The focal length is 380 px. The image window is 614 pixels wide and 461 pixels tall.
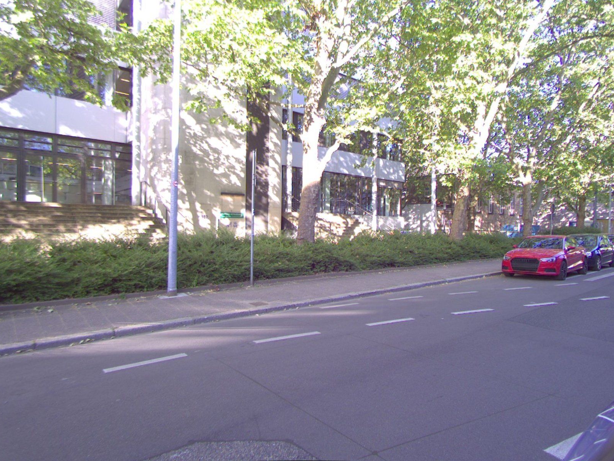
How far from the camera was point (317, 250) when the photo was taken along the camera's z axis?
36.9ft

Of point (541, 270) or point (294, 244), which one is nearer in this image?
point (294, 244)

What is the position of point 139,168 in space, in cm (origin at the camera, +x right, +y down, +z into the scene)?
(-718, -256, 1623)

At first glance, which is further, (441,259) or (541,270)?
(441,259)

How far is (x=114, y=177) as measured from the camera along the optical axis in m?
20.1

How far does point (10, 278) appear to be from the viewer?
6429 millimetres

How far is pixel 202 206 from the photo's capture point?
17.1 metres

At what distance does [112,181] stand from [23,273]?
13861mm

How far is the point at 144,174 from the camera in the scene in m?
17.1

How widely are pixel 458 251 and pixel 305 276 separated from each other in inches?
328

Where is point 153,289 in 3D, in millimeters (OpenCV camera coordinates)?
(-3231, 1182, 7993)

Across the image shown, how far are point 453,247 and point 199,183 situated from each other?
1128 cm

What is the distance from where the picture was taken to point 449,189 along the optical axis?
4573cm

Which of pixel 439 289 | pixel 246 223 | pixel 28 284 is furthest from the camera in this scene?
pixel 246 223

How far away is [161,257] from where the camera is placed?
8.56 meters

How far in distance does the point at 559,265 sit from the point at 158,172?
15420mm

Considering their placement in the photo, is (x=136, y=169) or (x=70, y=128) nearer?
(x=136, y=169)

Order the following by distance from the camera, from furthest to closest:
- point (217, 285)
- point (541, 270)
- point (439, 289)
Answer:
point (541, 270)
point (439, 289)
point (217, 285)

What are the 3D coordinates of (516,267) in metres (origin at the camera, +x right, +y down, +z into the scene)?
(6.90, 1.18, 12.63)

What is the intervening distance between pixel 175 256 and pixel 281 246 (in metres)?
3.61

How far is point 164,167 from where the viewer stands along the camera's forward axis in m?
16.4

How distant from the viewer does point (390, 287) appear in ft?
32.1

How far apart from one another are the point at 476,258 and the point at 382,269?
642 centimetres
